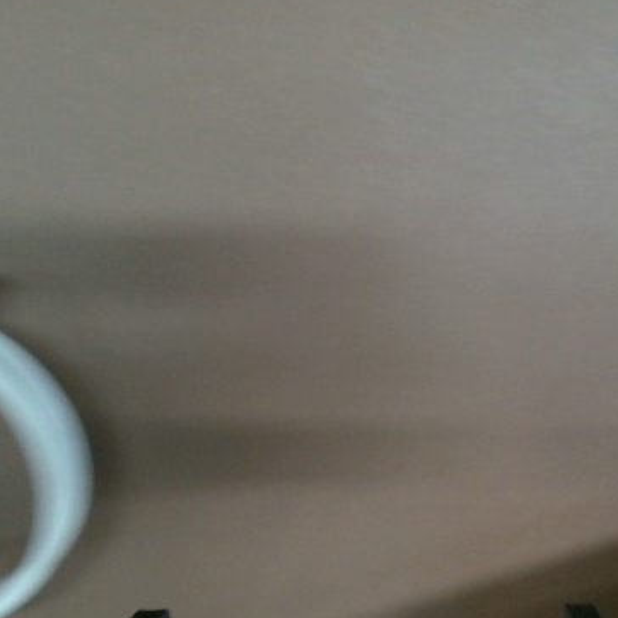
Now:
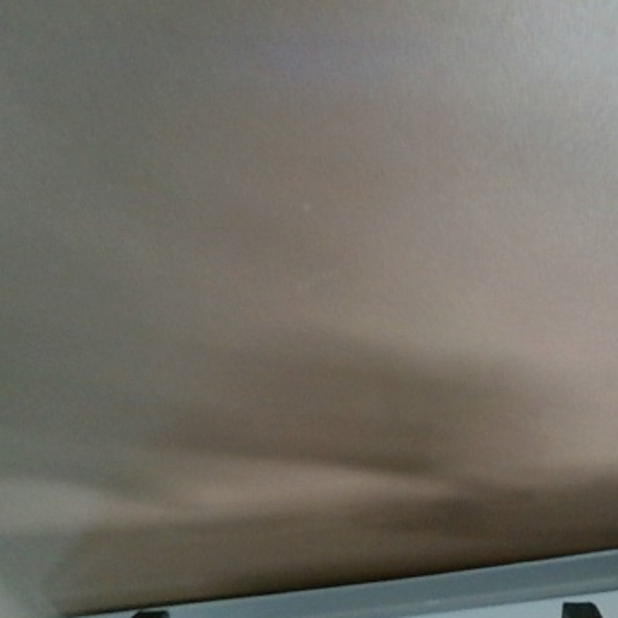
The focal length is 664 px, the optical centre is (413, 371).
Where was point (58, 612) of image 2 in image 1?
out of view
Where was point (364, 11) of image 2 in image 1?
out of view
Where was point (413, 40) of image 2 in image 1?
out of view
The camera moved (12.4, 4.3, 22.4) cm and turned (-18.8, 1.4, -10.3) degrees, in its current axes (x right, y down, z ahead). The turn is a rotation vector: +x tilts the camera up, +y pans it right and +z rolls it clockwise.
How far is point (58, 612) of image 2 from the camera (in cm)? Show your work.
Same point in image 1: out of view, so can't triangulate
Depth by eye ≈ 23.7 cm
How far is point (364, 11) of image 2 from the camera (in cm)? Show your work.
Same point in image 1: out of view, so can't triangulate
Depth by eye ≈ 13.0 cm
